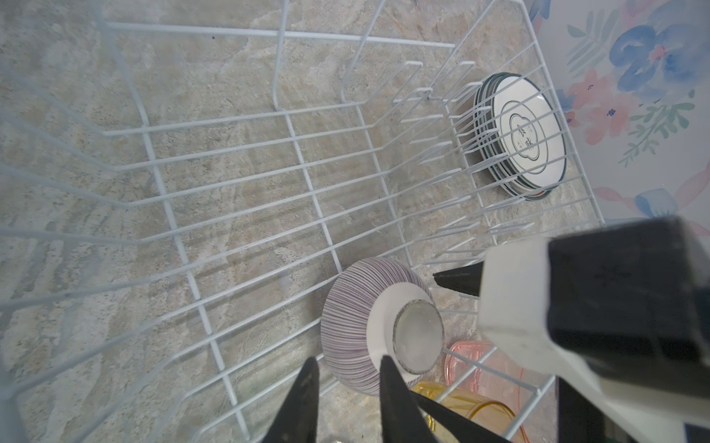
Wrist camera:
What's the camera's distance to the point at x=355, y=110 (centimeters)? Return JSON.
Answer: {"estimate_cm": 29.9}
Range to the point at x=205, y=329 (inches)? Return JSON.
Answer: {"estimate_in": 7.8}
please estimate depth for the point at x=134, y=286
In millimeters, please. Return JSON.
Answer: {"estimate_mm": 183}
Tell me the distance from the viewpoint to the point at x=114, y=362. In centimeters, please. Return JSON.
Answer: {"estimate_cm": 17.1}
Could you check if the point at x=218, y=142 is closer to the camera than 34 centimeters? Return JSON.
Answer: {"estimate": true}
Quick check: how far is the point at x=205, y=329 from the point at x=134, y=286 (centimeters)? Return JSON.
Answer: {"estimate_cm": 5.8}
